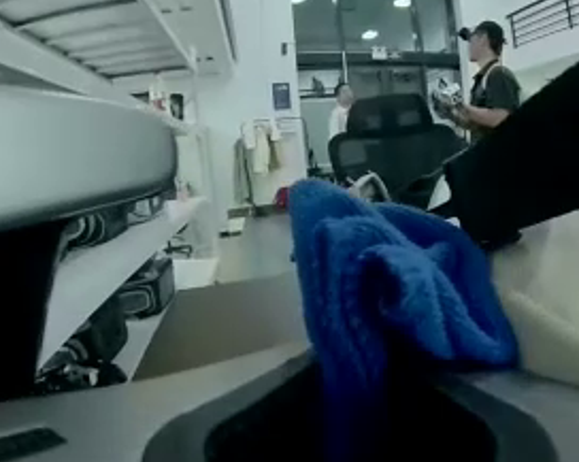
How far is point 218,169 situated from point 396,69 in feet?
12.055

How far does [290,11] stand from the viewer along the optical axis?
4.648 m

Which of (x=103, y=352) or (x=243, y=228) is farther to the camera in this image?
(x=243, y=228)

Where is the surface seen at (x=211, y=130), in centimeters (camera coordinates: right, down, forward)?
(-127.8, -156.5, 501.1)

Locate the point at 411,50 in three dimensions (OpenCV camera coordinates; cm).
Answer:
(221.9, -340.1, 510.6)

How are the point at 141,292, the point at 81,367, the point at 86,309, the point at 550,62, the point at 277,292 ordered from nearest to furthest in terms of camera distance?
the point at 277,292 → the point at 86,309 → the point at 81,367 → the point at 141,292 → the point at 550,62

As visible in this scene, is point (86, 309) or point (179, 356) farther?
point (86, 309)

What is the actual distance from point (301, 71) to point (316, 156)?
151.1cm

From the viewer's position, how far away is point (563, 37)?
3.651 metres

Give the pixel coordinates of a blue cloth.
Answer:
[386,286]

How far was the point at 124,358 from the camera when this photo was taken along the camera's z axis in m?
1.069

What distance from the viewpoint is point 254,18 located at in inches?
182.17

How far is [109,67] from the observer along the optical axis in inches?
65.37

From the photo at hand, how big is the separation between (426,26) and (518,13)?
1.996 meters

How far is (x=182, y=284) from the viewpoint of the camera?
180.9 cm

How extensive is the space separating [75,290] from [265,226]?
4.041 m

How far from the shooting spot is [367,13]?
16.169 ft

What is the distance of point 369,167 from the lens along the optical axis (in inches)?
47.61
